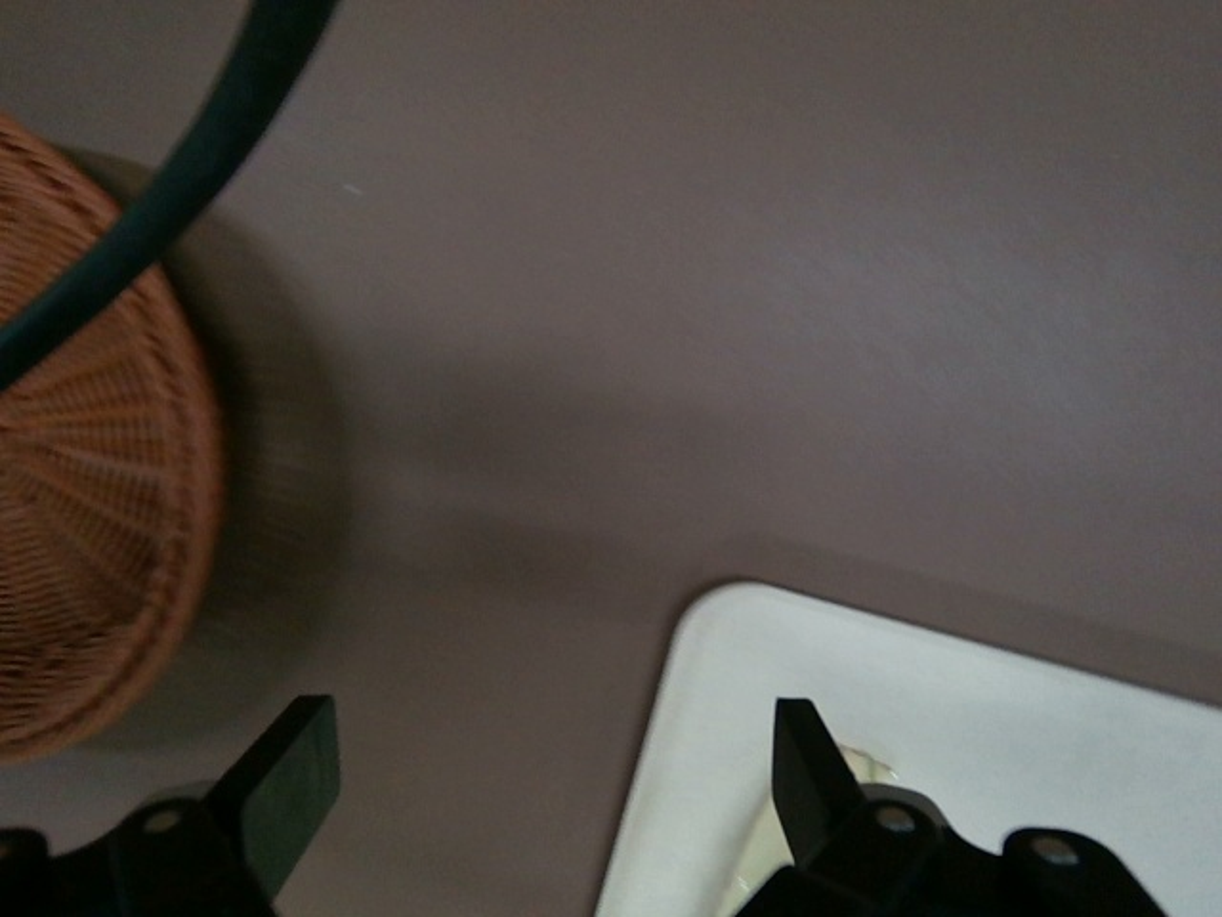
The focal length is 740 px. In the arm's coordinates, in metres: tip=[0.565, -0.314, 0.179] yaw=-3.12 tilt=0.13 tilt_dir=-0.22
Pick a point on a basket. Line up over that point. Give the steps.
Basket: pixel (96, 516)
Spot straight below the gripper: (635, 531)
Gap right in the picture ≈ -0.255 m
Gap up in the picture ≈ 0.007 m
Picture right, in the arm's axes = (cos(yaw), sin(yaw)) = (cos(-3.12), sin(-3.12)) = (-1.000, -0.022)
Picture up, in the arm's axes = (-sin(yaw), cos(yaw)) = (0.022, -1.000)
Move = gap right * picture right + gap up * picture up = -0.255 * (-1.000, -0.022) + 0.007 * (0.022, -1.000) = (0.255, -0.001) m
New position = tip + move = (0.565, -0.314) + (0.255, -0.001) = (0.820, -0.315) m
Distance to move = sqrt(0.255^2 + (-0.001)^2) = 0.255 m
Lined up to begin with (within 0.02 m)? 0.255 >= 0.02, so no
